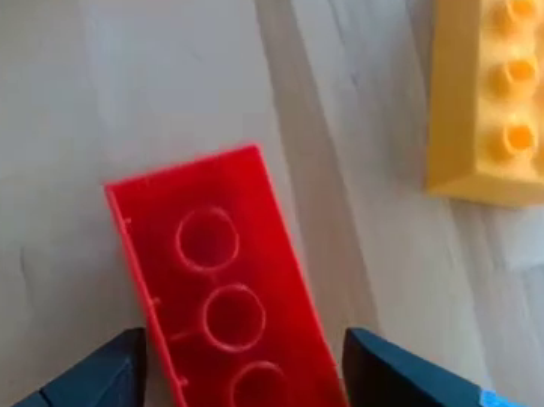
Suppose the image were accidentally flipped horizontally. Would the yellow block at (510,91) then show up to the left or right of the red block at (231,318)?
Left
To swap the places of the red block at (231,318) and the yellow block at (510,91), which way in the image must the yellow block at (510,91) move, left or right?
Left
